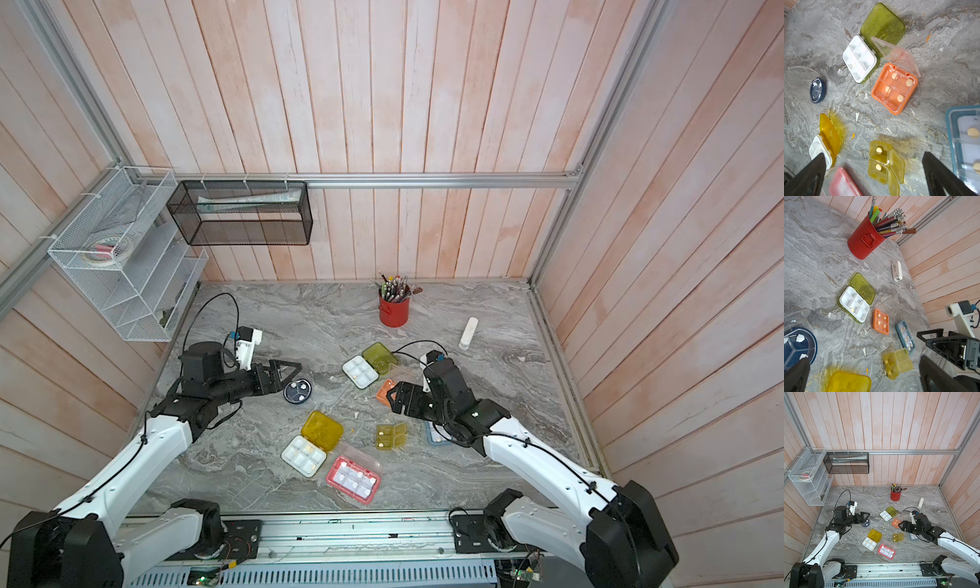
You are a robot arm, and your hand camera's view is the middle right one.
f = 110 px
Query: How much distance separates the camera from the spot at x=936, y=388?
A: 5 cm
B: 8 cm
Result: B
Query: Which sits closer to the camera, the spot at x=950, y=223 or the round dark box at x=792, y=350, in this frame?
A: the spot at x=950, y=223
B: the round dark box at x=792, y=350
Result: B
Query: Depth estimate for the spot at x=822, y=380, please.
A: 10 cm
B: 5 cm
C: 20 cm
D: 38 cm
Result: C
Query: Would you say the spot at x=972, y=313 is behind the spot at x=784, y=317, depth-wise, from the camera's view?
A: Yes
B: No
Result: A
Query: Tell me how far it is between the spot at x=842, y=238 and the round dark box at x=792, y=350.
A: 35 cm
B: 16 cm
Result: A
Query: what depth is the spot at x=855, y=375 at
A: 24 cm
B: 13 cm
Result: A
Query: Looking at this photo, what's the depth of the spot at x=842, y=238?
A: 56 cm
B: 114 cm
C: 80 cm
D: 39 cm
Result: D
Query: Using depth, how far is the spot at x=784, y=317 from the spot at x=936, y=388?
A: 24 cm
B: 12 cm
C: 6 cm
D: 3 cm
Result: A
